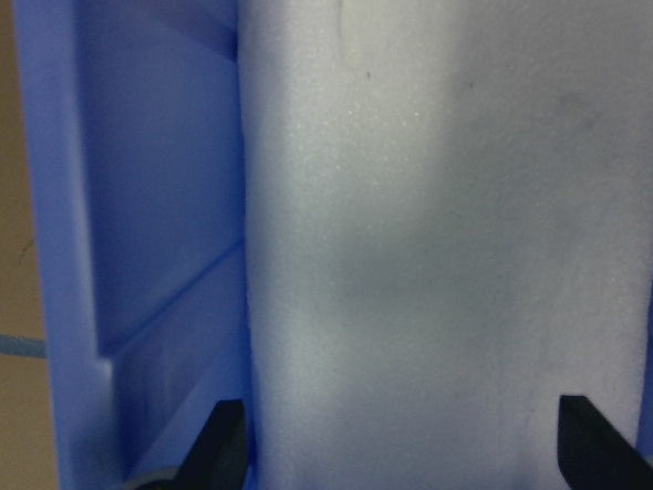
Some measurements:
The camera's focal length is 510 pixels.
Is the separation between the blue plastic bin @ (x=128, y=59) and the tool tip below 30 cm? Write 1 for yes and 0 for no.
1
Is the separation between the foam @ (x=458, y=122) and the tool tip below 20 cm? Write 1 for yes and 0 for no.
1
